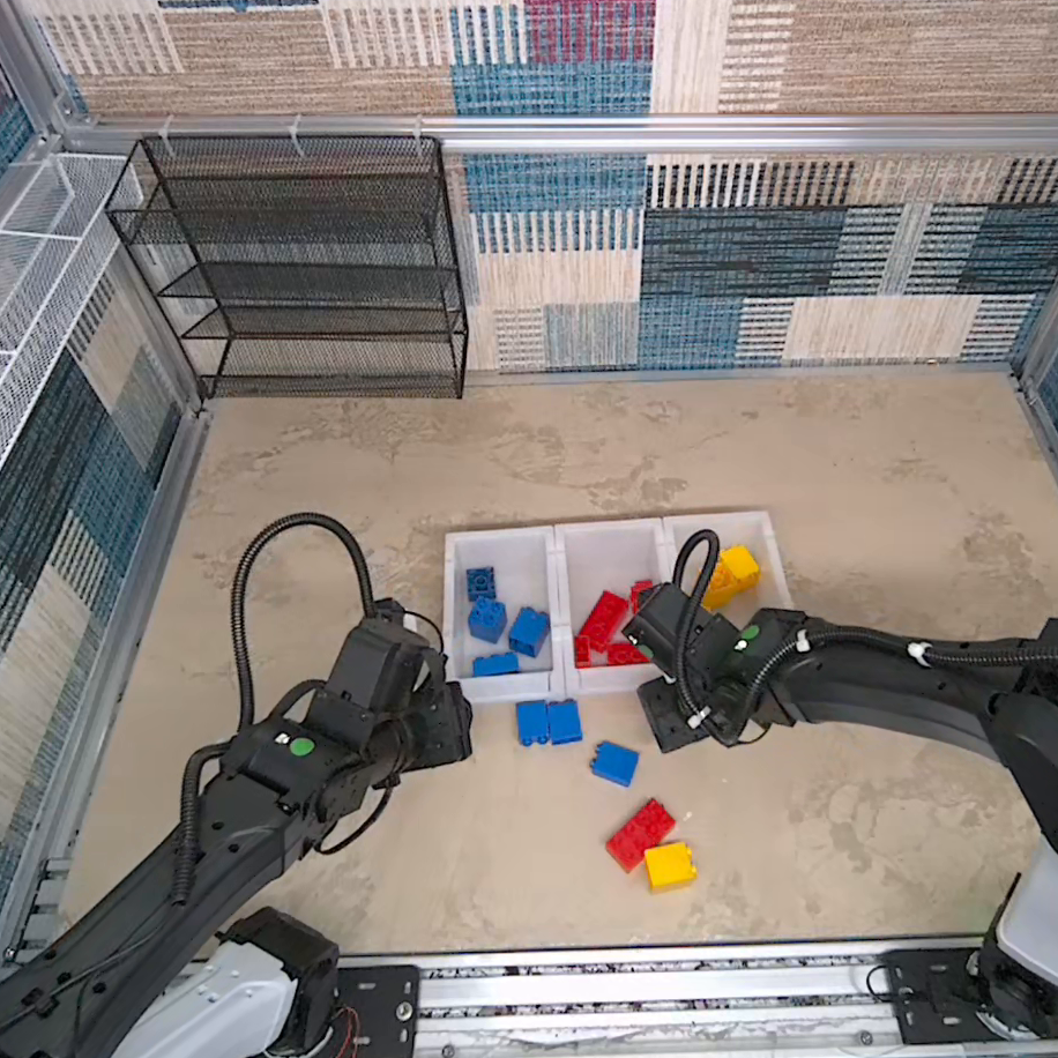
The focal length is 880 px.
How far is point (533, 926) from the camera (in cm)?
79.3
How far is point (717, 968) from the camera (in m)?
0.781
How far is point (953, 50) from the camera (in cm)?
91.4
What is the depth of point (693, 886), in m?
0.815
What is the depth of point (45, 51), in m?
0.891
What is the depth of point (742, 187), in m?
1.048
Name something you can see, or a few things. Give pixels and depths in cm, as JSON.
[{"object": "blue lego pair back", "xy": [554, 723], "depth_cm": 90.3}, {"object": "yellow lego", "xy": [671, 864], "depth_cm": 80.6}, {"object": "black wire shelf rack", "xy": [285, 266], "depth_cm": 111.4}]
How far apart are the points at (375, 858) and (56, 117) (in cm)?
82.2
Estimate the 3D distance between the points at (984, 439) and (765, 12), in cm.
61.7
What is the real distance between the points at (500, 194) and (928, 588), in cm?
68.2
